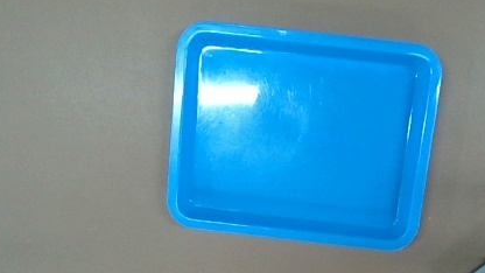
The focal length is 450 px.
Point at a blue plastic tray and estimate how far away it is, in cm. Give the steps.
Position in the image: (302, 131)
Edges: (172, 121), (429, 149)
Span in pixels = sqrt((429 - 172)^2 + (149 - 121)^2) = 259 px
True span ≈ 33.0 cm
Depth = focal length * true span / span in pixels = 450 * 33.0 / 259 = 57.3 cm
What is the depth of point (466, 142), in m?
0.604
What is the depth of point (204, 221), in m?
0.602
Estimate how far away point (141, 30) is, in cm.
58.8
